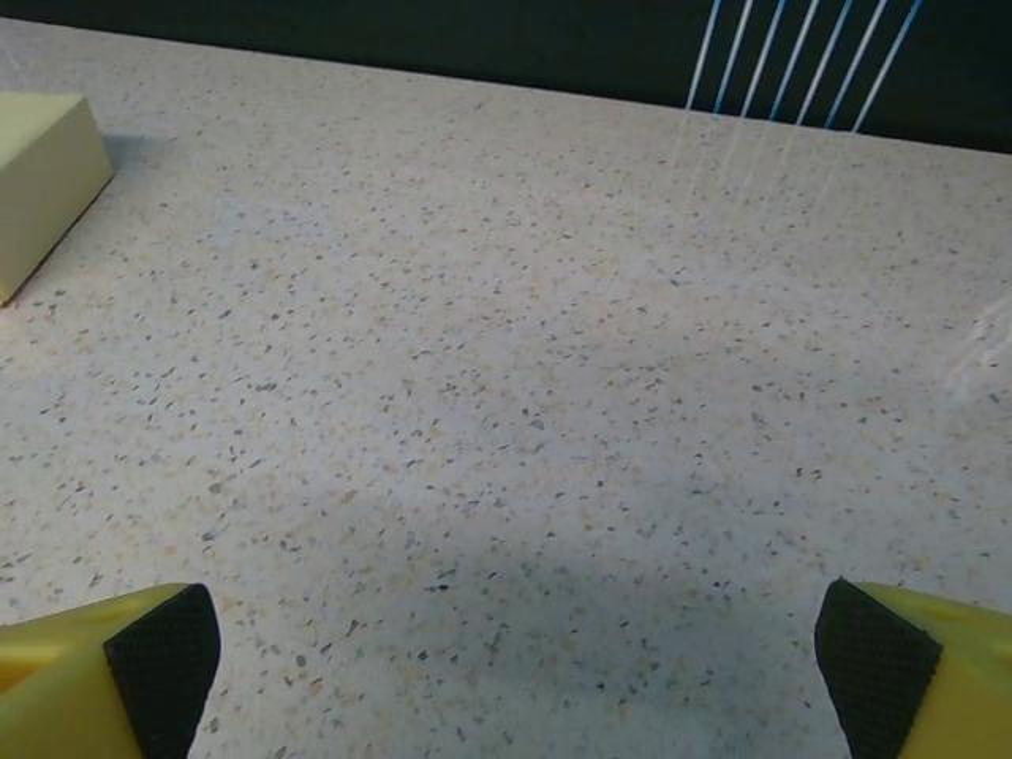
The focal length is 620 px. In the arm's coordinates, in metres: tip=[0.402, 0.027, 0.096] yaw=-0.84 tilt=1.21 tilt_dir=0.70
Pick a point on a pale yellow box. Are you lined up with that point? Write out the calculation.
Pale yellow box: pixel (54, 158)
Going straight down, the gripper lands at: (492, 752)
Gap right in the image ~ -0.197 m
Gap up in the image ~ 0.218 m
Image right, in the arm's axes = (cos(yaw), sin(yaw)) = (cos(-0.84), sin(-0.84)) = (0.667, -0.745)
Image up, in the arm's axes = (-sin(yaw), cos(yaw)) = (0.745, 0.667)
Move = gap right * image right + gap up * image up = -0.197 * (0.667, -0.745) + 0.218 * (0.745, 0.667) = (0.031, 0.292) m
Goal = tip + move = (0.402, 0.027) + (0.031, 0.292) = (0.433, 0.319) m
Distance to move = sqrt(0.031**2 + 0.292**2) = 0.294 m
Lined up (within 0.02 m)? 0.294 >= 0.02, so no
